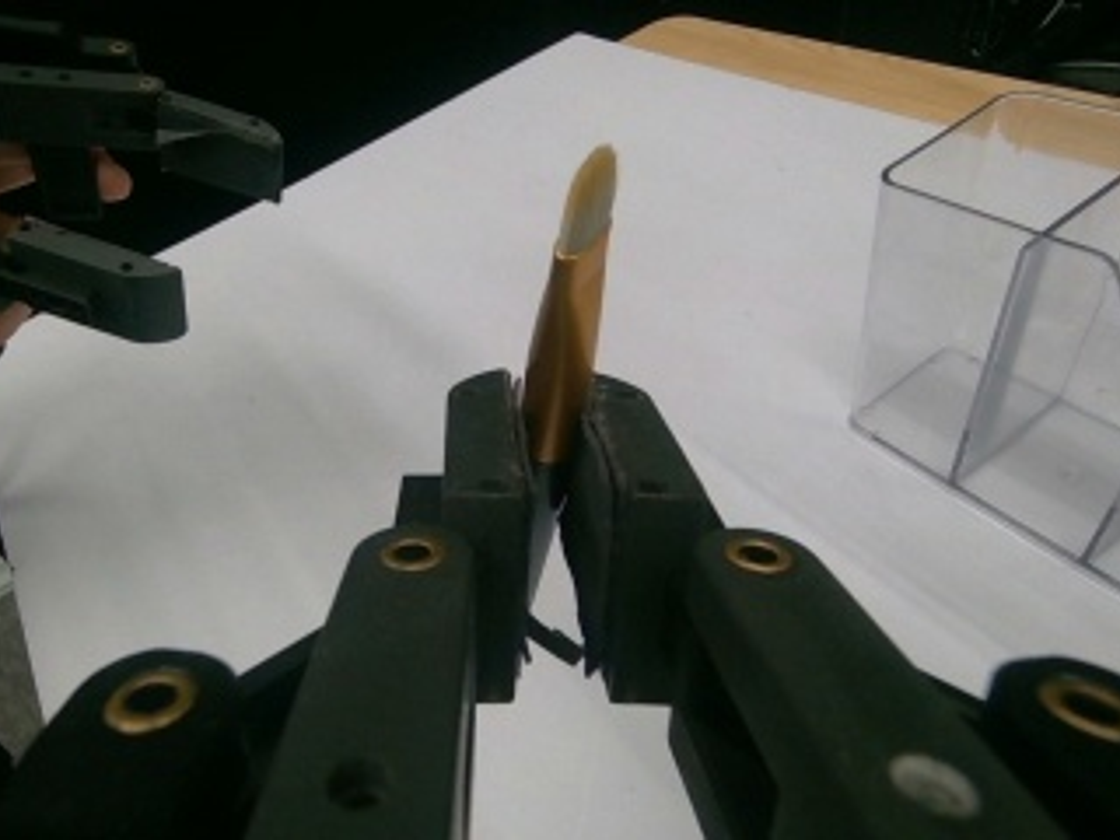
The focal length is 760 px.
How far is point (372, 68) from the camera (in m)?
0.792
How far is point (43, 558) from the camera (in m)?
0.325
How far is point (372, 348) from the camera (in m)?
0.375
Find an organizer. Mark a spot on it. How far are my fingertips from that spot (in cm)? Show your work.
Where the fingertips would meet: pixel (541, 478), depth ≈ 11.2 cm
Organizer: pixel (1041, 390), depth ≈ 20.1 cm
Forward = object depth - fingertip depth = 20.1 - 11.2 = 8.9 cm
Right of the fingertips ≈ 14.1 cm
Down from the fingertips ≈ -1.7 cm
Total distance = sqrt(forward^2 + right^2 + down^2) = sqrt(8.9^2 + 14.1^2 + (-1.7)^2) = 16.8 cm
